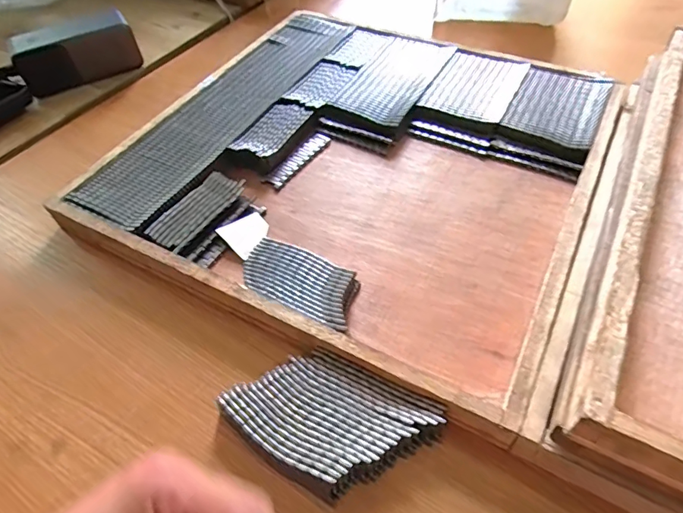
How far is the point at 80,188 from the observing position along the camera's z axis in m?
0.406

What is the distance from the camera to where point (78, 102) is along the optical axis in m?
0.527

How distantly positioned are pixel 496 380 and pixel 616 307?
0.092m

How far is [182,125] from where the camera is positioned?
45.7cm

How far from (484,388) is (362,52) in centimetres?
40.1

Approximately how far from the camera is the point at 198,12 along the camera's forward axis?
66.6 cm

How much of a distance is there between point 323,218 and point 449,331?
14.2 centimetres

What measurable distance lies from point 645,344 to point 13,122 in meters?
0.611

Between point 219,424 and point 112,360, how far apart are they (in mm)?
98

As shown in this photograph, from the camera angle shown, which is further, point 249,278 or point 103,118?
point 103,118

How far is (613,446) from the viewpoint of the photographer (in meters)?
0.210

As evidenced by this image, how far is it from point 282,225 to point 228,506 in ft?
0.811

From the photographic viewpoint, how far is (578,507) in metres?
0.256

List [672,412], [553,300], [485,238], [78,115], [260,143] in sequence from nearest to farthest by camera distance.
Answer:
[672,412] < [553,300] < [485,238] < [260,143] < [78,115]

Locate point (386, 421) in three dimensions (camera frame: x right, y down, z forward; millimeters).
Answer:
(26, 96, 275)

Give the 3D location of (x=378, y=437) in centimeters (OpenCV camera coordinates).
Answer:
(2.1, 10.4, 26.8)

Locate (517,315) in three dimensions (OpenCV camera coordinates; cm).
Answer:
(12.4, 4.1, 32.8)

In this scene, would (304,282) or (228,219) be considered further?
(228,219)

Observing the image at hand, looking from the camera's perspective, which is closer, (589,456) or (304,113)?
(589,456)

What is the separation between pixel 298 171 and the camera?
1.429ft

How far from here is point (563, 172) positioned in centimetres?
41.2

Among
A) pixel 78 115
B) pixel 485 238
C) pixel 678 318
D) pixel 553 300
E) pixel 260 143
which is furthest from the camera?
pixel 78 115

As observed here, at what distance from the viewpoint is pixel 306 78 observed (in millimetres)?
498
